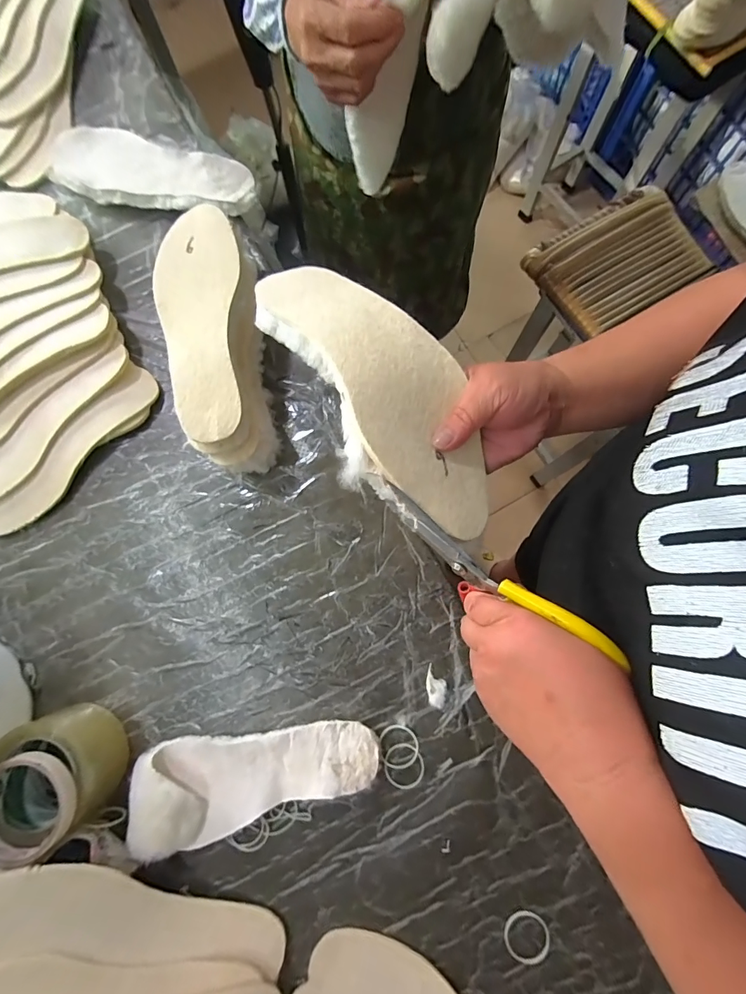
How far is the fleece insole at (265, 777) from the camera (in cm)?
41.5
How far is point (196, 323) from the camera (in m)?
0.432
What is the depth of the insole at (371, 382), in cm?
29.6
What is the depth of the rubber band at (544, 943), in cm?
40.0
